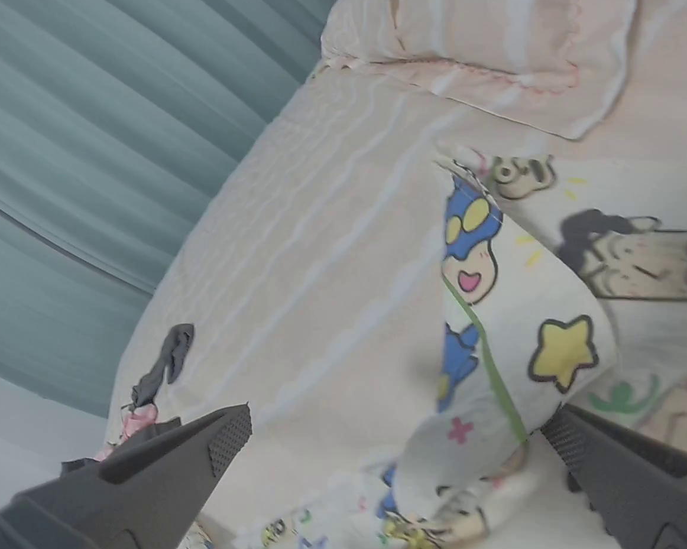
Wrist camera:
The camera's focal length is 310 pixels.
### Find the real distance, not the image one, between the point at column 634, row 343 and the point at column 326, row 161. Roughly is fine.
Close to 33 centimeters.

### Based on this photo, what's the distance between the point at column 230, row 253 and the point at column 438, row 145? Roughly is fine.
It comes to 38 centimeters.

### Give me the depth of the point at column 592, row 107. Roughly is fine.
Approximately 11 centimeters.

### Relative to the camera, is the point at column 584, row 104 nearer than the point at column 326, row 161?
yes

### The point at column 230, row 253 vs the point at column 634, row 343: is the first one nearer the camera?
no

